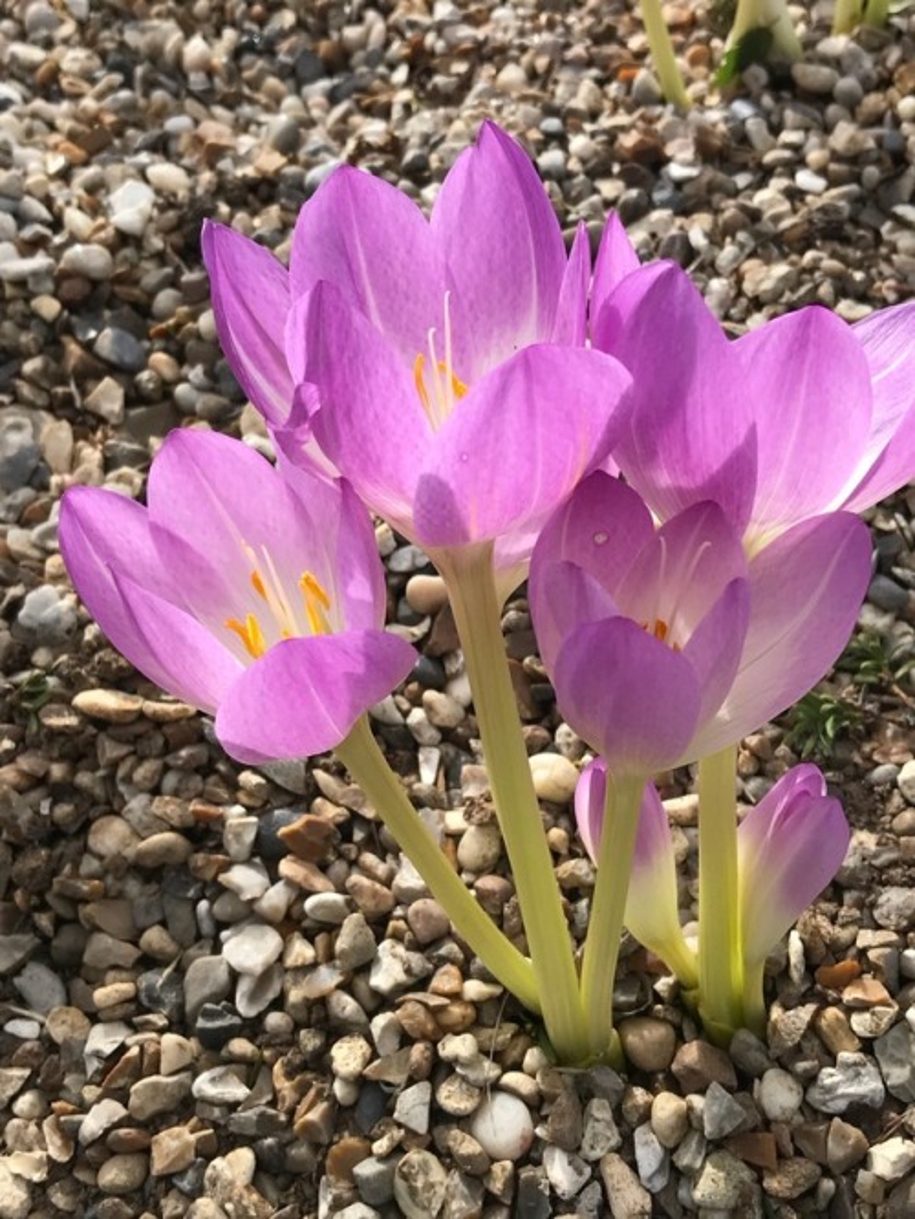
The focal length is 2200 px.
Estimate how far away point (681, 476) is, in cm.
37.6
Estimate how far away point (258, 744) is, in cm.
37.3
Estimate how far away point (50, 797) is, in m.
0.576
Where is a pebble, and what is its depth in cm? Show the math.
Position in the image: (848, 1086)
Endpoints: (807, 1097), (879, 1075)
Span in pixels = sqrt((879 - 807)^2 + (1097 - 1075)^2) = 75 px
True span: about 1.7 cm
Distance from the camera = focal length * true span / span in pixels = 2200 * 1.7 / 75 = 49.9 cm
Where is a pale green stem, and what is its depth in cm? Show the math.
Position in the image: (516, 795)
Endpoints: (465, 550), (575, 1062)
Span in pixels = sqrt((575 - 465)^2 + (1062 - 550)^2) = 524 px
True span: about 10.1 cm
Distance from the camera = focal length * true span / span in pixels = 2200 * 10.1 / 524 = 42.4 cm
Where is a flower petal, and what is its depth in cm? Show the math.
Position in the image: (679, 398)
Endpoints: (643, 268), (738, 533)
Span in pixels = sqrt((738 - 643)^2 + (533 - 268)^2) = 282 px
True span: about 4.7 cm
Distance from the camera = focal length * true span / span in pixels = 2200 * 4.7 / 282 = 36.7 cm
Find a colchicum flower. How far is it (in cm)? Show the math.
Position in the image: (427, 350)
Endpoints: (207, 226), (573, 482)
Span in pixels = sqrt((573 - 207)^2 + (482 - 226)^2) = 447 px
True span: about 8.0 cm
Distance from the camera = focal length * true span / span in pixels = 2200 * 8.0 / 447 = 39.4 cm
